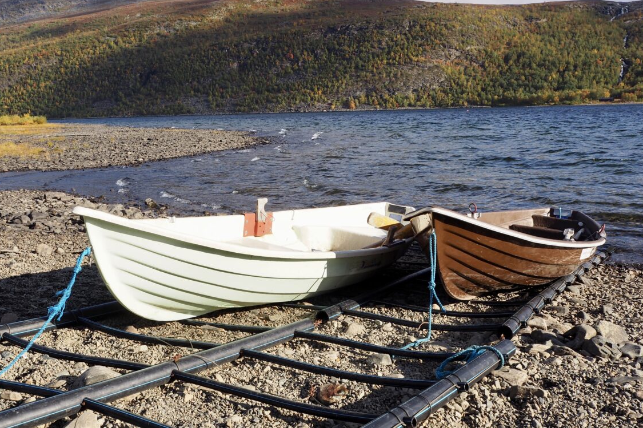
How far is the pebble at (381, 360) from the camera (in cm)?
500.0
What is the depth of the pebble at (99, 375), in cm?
448.8
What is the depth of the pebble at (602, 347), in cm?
511.3
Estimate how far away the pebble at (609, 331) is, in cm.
558.2
